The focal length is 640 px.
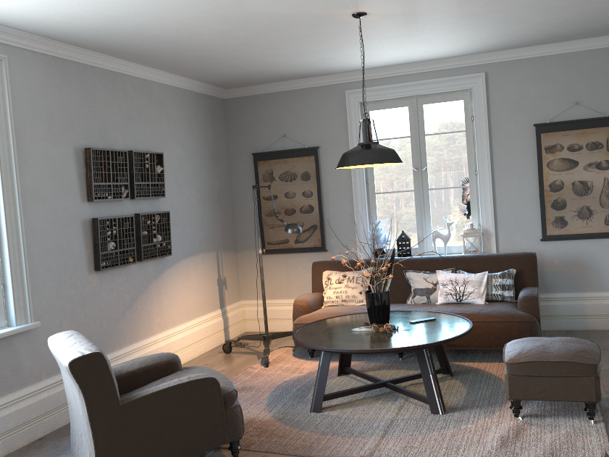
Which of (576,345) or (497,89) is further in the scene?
(497,89)

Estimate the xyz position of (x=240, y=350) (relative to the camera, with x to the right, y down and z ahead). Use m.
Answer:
(-0.64, 1.22, 6.43)

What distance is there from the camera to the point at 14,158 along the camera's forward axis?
432 centimetres

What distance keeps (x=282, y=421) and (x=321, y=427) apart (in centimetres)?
30

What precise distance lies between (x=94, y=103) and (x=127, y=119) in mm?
422

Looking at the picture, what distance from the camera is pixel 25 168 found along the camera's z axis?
4468mm

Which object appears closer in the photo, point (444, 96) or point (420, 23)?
point (420, 23)

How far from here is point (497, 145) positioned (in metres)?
6.27

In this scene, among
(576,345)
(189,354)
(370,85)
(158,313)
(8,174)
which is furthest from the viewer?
(370,85)

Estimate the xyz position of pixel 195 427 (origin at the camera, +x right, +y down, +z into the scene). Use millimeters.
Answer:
(-581, 1067, 3465)

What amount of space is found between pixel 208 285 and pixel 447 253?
2497mm

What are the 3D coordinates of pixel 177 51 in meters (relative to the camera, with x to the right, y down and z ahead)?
(-1.03, -1.44, 5.26)

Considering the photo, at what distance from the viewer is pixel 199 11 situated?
13.9ft

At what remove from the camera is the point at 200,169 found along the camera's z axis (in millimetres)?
6687

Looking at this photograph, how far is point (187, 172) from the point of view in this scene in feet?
21.2

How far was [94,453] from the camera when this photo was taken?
3.23 metres

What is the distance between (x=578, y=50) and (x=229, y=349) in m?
4.39

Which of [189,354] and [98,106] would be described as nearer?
[98,106]

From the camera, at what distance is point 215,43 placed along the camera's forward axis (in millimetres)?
5104

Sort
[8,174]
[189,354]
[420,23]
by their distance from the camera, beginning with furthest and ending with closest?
[189,354] → [420,23] → [8,174]

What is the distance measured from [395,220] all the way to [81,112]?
3283 millimetres

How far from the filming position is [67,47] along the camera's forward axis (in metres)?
4.84

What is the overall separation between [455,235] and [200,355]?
9.30 ft
